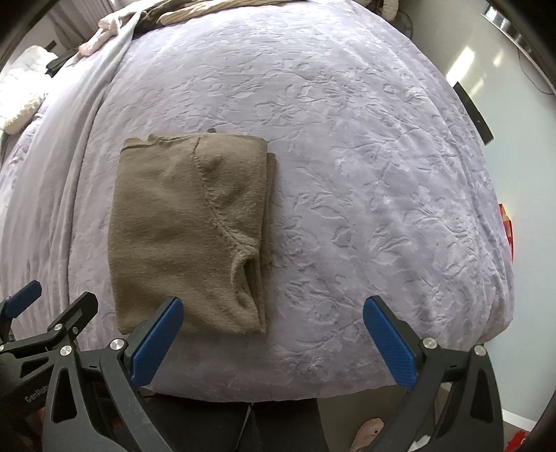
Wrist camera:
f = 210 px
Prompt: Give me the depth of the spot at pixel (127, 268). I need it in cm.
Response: It's about 19.9 cm away.

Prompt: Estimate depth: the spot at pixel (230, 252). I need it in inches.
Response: About 8.4 in.

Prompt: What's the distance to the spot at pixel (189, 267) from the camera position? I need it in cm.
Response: The depth is 21.3 cm.

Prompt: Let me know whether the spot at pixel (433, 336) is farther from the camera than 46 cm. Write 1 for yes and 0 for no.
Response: 0

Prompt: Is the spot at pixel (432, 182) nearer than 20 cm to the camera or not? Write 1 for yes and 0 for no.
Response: 0

